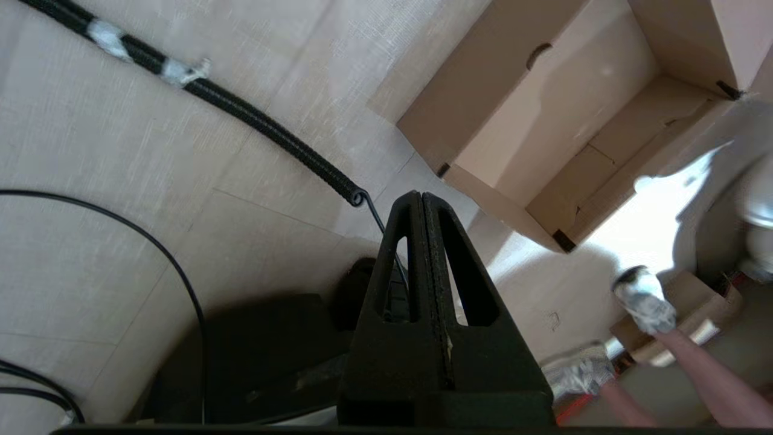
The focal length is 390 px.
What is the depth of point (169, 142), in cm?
41.5
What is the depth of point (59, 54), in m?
0.34
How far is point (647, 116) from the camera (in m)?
0.58
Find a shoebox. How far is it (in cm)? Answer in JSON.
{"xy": [707, 307], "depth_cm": 94.1}
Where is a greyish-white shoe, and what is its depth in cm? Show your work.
Position in the image: (637, 287)
Endpoints: (626, 270), (664, 332)
Span in pixels = sqrt((664 - 626)**2 + (332 - 270)**2) = 73 px
Physical span ~ 16.9 cm
Depth = focal length * physical span / span in pixels = 390 * 16.9 / 73 = 90.3 cm
